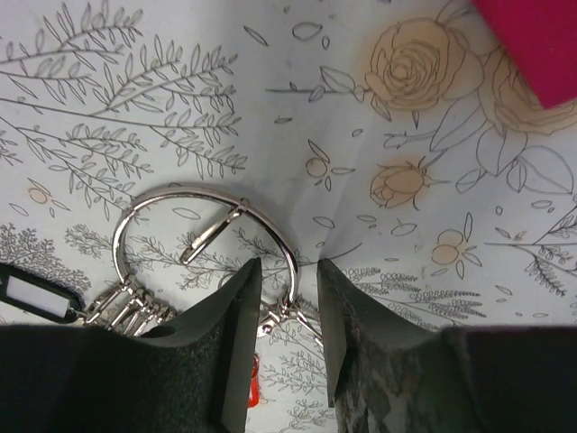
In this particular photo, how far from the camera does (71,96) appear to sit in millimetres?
121

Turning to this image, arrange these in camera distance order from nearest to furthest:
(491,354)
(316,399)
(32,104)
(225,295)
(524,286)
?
(491,354), (225,295), (32,104), (524,286), (316,399)

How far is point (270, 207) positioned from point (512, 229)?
9.3cm

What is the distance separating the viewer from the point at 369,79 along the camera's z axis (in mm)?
108

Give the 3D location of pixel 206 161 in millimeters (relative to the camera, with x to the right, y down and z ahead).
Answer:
(-31, -22, 130)

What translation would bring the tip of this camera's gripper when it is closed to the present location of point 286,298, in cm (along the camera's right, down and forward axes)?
(-0.2, 1.7, 1.4)

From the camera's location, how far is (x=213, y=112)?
11.9 cm

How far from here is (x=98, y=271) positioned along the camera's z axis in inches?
6.61

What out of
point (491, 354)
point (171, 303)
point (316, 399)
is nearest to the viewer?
point (491, 354)

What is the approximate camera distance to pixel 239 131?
0.122 meters

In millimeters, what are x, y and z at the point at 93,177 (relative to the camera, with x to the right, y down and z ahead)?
(-78, -17, 138)

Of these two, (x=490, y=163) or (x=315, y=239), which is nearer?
(x=490, y=163)

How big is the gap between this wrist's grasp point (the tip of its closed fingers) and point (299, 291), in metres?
0.019

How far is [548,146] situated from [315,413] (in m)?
0.191

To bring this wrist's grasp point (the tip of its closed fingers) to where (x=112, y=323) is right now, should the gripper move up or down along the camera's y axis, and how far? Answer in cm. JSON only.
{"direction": "down", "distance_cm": 3.4}

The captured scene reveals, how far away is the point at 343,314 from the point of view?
0.086m

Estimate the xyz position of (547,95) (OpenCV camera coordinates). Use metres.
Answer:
(0.070, -0.034, 0.095)

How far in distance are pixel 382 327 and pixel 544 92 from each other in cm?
7.8

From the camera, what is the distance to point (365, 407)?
0.207ft

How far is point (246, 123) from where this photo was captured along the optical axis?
120 mm

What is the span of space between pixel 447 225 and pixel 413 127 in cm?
4.2

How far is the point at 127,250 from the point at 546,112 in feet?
0.551

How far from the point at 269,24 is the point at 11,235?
0.150 metres

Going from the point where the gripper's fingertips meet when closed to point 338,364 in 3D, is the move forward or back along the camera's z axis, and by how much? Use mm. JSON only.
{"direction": "back", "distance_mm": 57}

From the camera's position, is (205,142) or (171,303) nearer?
(205,142)

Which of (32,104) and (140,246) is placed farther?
(140,246)

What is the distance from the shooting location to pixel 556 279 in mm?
143
